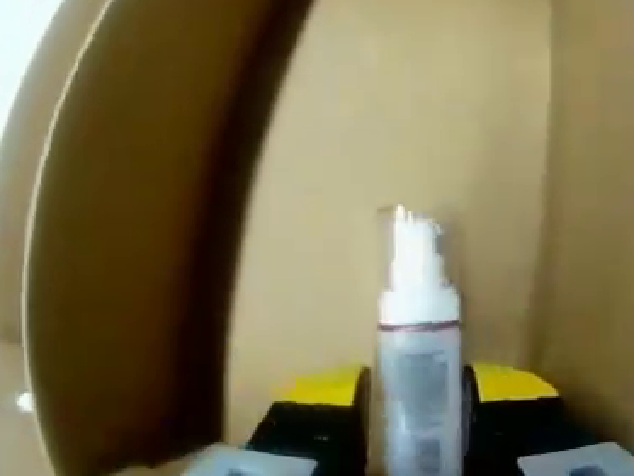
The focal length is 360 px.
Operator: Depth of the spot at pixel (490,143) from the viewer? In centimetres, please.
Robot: I'd say 13.2 cm.
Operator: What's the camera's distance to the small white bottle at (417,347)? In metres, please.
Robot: Somewhere near 0.103 m.
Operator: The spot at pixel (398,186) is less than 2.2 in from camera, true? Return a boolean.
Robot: False
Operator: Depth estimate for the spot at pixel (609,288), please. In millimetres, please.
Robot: Close to 69 mm.
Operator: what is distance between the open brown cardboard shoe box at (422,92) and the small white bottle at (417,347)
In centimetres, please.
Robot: Just about 10.5 cm.
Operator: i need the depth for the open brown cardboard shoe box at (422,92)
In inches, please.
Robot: The open brown cardboard shoe box at (422,92) sits about 5.5 in away.
